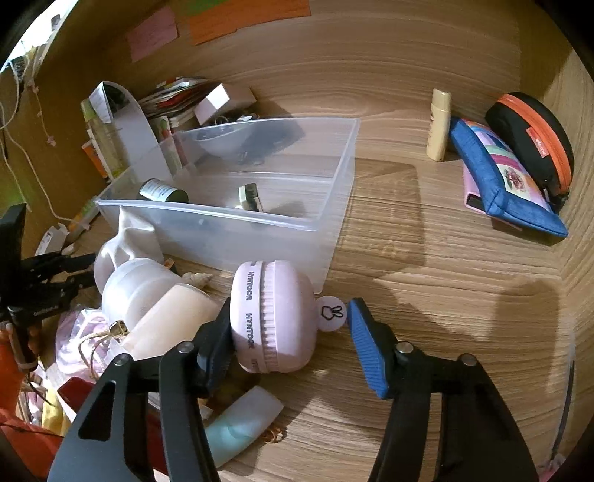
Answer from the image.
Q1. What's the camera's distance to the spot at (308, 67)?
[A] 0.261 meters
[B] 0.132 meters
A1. A

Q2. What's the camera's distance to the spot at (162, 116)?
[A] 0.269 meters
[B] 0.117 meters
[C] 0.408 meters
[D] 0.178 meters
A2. A

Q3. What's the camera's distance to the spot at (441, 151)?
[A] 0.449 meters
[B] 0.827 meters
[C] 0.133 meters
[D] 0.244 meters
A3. D

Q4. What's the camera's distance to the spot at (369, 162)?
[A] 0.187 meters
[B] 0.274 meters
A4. B

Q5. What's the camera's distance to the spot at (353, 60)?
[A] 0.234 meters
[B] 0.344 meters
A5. A

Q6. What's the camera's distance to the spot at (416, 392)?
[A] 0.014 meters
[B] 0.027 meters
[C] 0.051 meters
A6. C

